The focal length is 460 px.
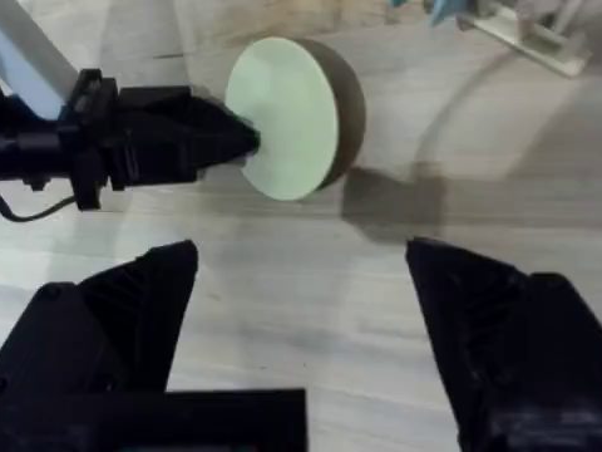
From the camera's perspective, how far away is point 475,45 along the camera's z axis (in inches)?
11.48

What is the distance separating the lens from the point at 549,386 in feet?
0.358

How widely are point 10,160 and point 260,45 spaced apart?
0.608 ft

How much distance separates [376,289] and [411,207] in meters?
0.070

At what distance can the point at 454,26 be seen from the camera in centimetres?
29.4

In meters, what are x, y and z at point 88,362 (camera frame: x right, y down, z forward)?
(-0.056, 0.036, 0.121)

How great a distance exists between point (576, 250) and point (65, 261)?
46.8cm

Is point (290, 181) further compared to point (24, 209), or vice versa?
point (24, 209)

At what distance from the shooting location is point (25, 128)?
29.0cm

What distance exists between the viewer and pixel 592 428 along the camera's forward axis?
4.02 inches

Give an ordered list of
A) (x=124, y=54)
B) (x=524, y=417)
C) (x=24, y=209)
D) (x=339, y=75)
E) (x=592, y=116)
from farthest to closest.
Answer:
(x=24, y=209) → (x=124, y=54) → (x=339, y=75) → (x=592, y=116) → (x=524, y=417)

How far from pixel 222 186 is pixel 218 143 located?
73mm

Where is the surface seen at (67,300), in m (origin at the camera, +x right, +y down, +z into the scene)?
(-0.072, 0.023, 0.142)

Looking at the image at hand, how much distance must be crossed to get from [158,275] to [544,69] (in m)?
0.257

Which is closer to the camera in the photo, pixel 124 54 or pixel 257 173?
pixel 257 173

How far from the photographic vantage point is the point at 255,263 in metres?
0.393

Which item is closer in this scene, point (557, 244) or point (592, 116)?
point (592, 116)

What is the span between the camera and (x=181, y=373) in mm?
456

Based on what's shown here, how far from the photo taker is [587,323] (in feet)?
0.410

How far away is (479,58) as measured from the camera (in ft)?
0.959

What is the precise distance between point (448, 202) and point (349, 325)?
12.6cm

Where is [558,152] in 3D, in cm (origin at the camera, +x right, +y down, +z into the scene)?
(16.1, -4.6, 28.6)

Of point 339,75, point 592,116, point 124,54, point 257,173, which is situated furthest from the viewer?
point 124,54
